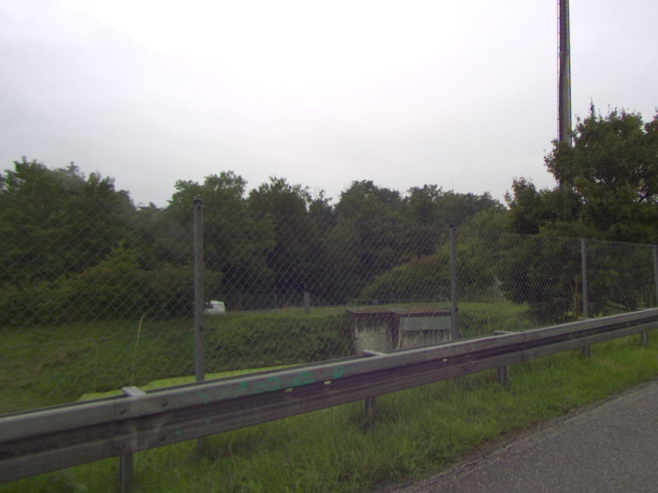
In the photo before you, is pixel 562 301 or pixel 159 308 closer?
pixel 562 301

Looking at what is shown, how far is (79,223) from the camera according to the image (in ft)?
173

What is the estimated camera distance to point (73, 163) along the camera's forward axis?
219 feet

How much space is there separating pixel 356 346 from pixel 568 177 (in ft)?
83.6

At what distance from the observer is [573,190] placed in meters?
16.6

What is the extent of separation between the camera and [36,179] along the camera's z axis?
5151 cm

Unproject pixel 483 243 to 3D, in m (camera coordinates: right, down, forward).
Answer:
(17.36, -0.31, 55.85)

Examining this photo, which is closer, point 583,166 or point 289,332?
point 583,166

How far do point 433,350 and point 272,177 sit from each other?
150 feet

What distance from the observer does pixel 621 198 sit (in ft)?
49.0

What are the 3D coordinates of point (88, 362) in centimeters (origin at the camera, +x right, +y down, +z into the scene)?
(-1533, 719, 3352)

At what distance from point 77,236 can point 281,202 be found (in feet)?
88.0

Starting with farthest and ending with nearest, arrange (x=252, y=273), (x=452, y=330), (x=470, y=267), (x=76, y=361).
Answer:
(x=252, y=273) → (x=470, y=267) → (x=452, y=330) → (x=76, y=361)

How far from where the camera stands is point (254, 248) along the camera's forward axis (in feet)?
200

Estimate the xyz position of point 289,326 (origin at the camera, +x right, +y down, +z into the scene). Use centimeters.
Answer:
(-319, 627, 4120)

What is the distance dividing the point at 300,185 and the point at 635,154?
65.2 meters

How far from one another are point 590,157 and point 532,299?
5.50 m

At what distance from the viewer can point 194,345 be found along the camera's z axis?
123ft

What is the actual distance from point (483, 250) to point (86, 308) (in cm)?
3939

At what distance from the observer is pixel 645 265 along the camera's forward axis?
14309 millimetres

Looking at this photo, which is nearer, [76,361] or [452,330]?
[76,361]

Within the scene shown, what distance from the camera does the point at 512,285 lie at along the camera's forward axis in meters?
17.6

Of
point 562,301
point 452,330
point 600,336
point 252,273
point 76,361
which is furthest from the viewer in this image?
point 252,273
